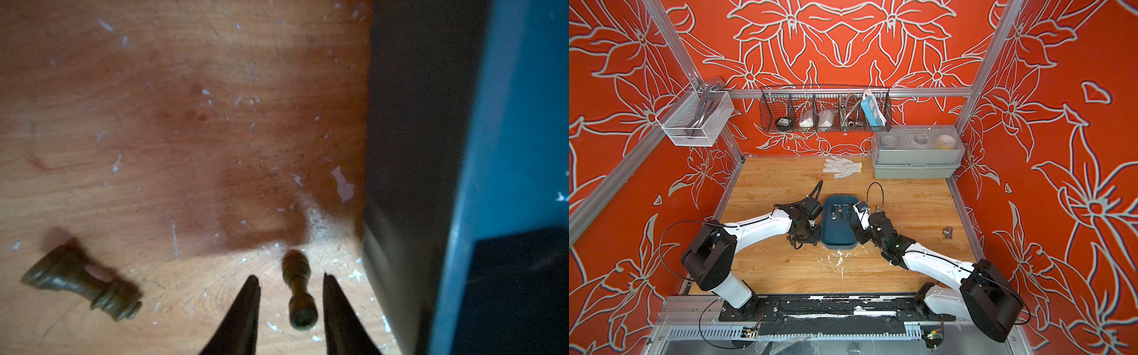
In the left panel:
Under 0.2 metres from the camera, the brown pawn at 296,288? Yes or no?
Yes
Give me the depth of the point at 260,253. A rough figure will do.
That's 11 centimetres.
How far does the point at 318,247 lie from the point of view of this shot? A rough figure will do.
The camera is 12 centimetres from the point at 318,247.
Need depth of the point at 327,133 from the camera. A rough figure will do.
About 10 centimetres.
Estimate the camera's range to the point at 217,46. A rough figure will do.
Roughly 8 centimetres.
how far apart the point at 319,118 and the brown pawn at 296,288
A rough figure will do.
It's about 8 centimetres.
